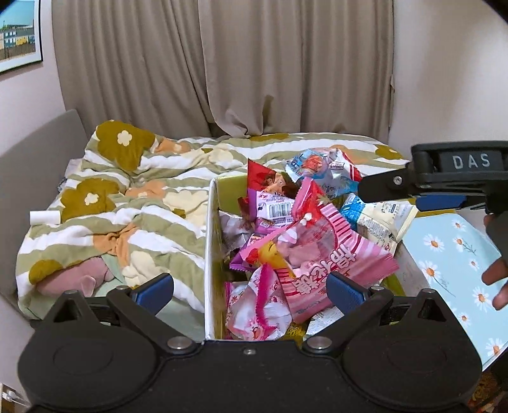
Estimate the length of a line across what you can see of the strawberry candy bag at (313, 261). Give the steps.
Physical size ≈ 8.6 cm
Edges: (284, 292), (349, 225)
Size in the image = sqrt((349 - 284)^2 + (292 - 225)^2) = 93 px
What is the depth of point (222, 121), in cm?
121.4
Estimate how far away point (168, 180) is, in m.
0.98
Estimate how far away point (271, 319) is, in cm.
22.0
